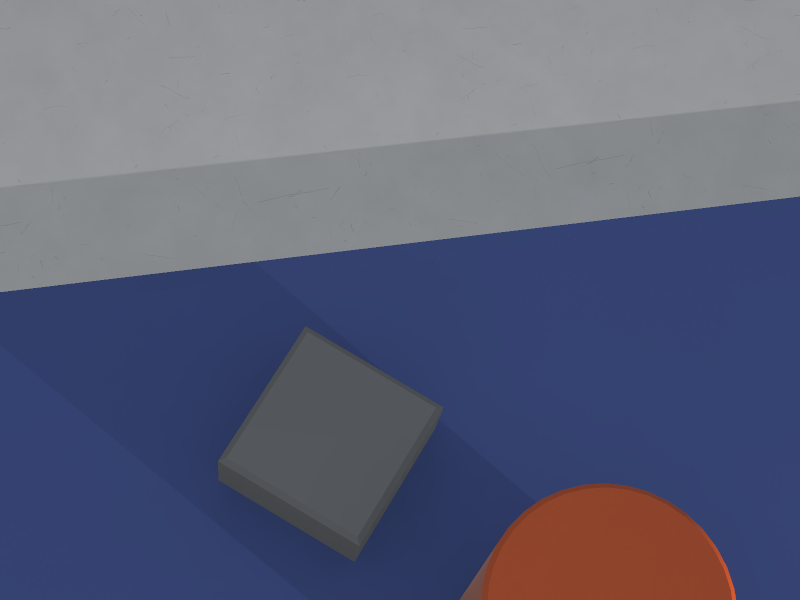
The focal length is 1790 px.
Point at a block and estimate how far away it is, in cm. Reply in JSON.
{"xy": [329, 443], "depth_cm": 37.0}
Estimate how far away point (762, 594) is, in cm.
38.7
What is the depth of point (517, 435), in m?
0.394
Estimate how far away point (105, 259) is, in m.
2.011
